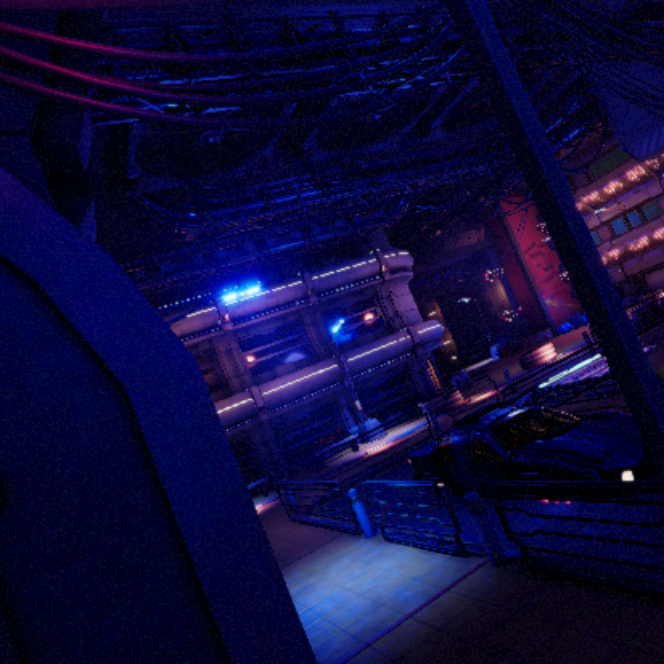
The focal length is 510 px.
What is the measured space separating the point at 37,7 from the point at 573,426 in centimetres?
952

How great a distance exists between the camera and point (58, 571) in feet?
15.5

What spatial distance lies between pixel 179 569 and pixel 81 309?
9.30ft

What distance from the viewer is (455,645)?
5.82m

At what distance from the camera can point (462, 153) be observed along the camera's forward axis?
2326cm

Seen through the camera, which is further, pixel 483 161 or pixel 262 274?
pixel 262 274

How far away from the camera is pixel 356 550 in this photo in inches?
410

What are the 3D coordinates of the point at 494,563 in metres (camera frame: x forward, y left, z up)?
(7.35, -2.35, -3.37)

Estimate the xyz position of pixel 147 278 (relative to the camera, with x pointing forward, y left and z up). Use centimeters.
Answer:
(2150, 776, 216)

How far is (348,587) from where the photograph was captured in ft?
28.5

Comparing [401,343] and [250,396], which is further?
[401,343]

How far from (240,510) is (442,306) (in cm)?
4943

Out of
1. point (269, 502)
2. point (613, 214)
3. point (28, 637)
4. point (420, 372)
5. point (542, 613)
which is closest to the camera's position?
point (28, 637)

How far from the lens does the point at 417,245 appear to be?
1616 inches

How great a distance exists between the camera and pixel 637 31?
1693cm

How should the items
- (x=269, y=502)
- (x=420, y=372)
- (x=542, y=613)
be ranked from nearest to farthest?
(x=542, y=613) < (x=269, y=502) < (x=420, y=372)

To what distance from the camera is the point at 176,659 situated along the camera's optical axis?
16.1 feet

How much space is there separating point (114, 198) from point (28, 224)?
13435mm

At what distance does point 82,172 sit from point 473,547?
8.54 m

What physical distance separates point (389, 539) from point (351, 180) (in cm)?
1431

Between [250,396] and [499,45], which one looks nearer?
[499,45]

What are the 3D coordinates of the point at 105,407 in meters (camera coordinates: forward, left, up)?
(5.27, 2.36, -0.80)

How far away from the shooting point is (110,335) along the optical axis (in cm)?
518
